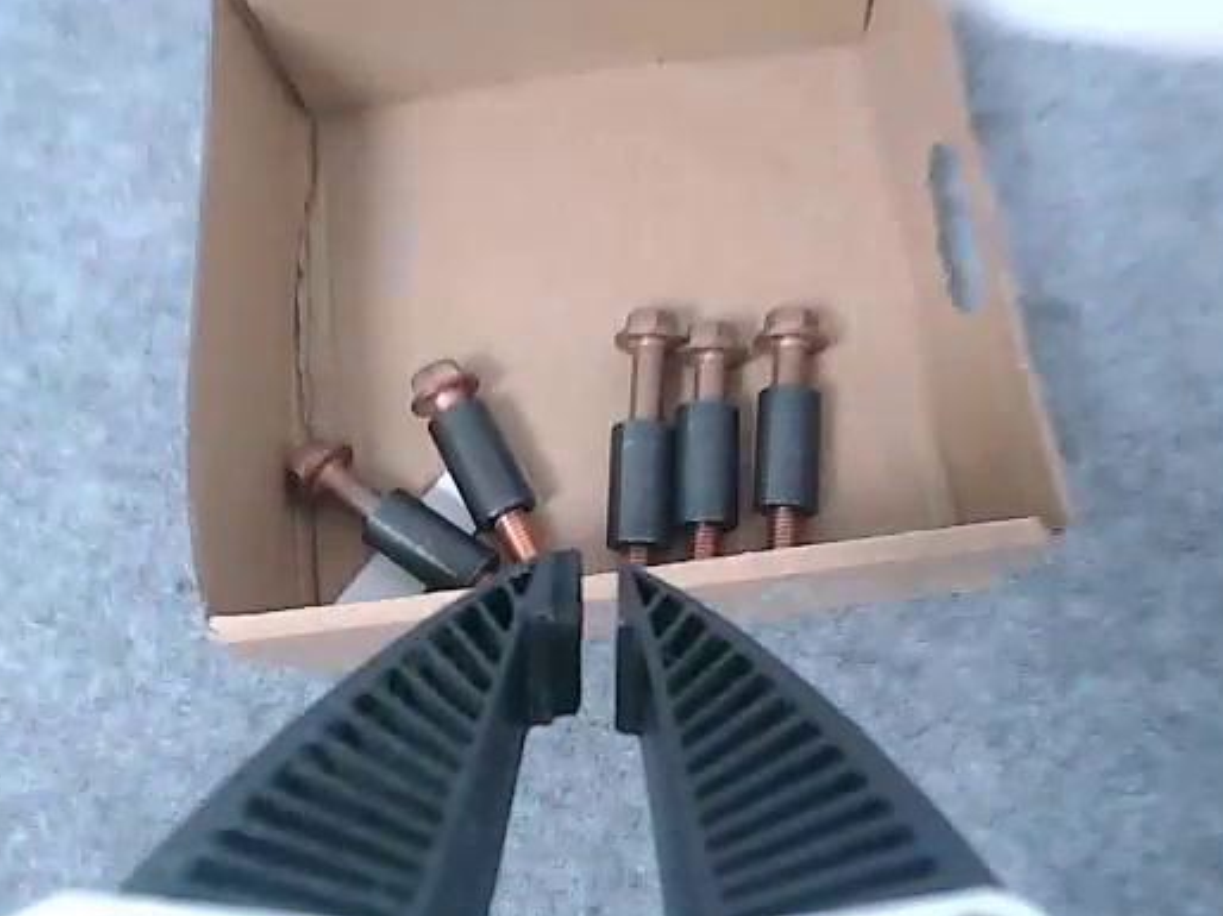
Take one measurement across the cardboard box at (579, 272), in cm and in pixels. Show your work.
Real size: about 19.9 cm
Edges: (193, 330), (991, 212)
Size in the image = sqrt((991 - 193)^2 + (330 - 212)^2) = 807 px
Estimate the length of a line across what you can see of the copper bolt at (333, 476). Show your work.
Real size: about 1.6 cm
Edges: (328, 498), (343, 443)
Size in the image = sqrt((343 - 328)^2 + (498 - 443)^2) = 57 px
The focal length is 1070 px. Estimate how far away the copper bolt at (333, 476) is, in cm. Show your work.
Depth = focal length * real size / size in the image = 1070 * 1.6 / 57 = 30.0 cm
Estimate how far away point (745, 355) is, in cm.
31.3
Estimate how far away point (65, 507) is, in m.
0.32
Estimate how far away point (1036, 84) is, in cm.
34.7
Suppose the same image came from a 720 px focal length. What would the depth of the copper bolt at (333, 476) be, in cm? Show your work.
Depth = focal length * real size / size in the image = 720 * 1.6 / 57 = 20.2 cm
